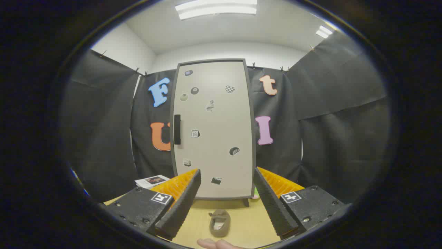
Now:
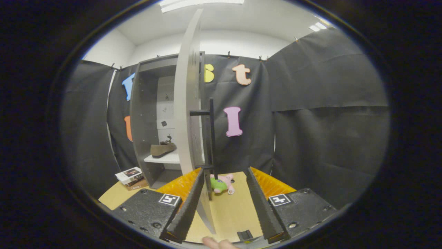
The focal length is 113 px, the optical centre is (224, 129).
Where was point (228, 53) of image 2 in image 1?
[253, 64]
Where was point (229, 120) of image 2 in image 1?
[260, 129]
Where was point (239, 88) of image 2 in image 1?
[267, 98]
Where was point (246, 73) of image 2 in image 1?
[272, 83]
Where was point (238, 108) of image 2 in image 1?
[268, 117]
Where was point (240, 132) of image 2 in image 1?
[271, 140]
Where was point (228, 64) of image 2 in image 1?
[255, 75]
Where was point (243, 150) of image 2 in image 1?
[273, 158]
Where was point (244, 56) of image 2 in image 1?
[268, 67]
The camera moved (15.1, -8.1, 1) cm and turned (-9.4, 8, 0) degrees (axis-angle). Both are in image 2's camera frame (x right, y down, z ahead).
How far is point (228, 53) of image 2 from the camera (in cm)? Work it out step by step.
Same point in image 1: (253, 64)
Lens distortion: too large to triangulate
Estimated depth ≈ 98.0 cm
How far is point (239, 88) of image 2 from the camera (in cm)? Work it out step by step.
Same point in image 1: (267, 98)
Lens distortion: too large to triangulate
Estimated depth ≈ 104.2 cm
